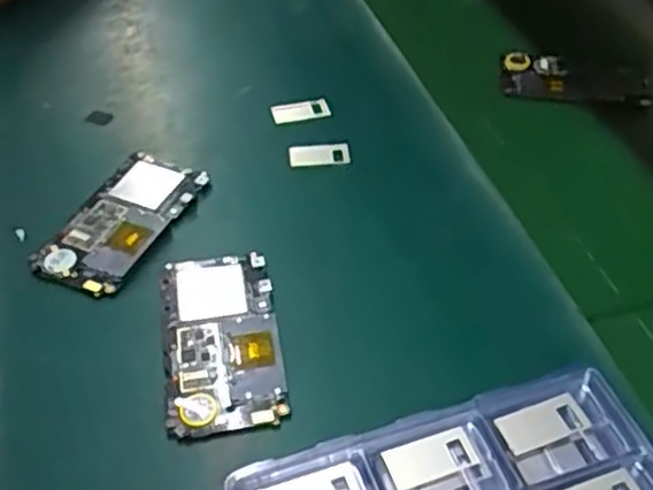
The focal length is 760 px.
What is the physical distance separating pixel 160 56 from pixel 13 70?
0.417 feet

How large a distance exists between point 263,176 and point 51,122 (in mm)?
186

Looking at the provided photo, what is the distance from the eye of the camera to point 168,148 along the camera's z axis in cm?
58.1

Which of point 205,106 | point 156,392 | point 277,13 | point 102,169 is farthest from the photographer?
point 277,13

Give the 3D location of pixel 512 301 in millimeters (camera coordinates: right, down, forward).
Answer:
(114, 35, 469)

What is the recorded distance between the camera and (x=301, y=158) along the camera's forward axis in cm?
56.6

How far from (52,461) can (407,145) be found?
32.0 centimetres

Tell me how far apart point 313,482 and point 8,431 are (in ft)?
0.57

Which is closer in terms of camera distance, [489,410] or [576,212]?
[489,410]

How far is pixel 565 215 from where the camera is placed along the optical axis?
1.922ft

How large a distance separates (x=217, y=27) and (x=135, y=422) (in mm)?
411

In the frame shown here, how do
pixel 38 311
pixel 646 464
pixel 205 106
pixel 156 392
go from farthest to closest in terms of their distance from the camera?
pixel 205 106, pixel 38 311, pixel 156 392, pixel 646 464

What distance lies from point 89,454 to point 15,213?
200 millimetres

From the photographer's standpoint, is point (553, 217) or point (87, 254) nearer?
point (87, 254)

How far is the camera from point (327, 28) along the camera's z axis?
67.6cm

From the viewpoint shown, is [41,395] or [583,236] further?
[583,236]

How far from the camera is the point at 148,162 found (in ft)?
1.83

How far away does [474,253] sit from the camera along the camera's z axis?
50.7 cm

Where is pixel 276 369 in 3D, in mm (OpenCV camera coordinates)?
(-28, 69, 421)

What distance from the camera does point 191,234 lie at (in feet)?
1.69

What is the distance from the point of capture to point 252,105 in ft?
2.04

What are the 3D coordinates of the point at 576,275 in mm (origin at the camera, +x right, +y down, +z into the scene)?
(189, 23, 575)

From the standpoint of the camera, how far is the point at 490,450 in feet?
1.22
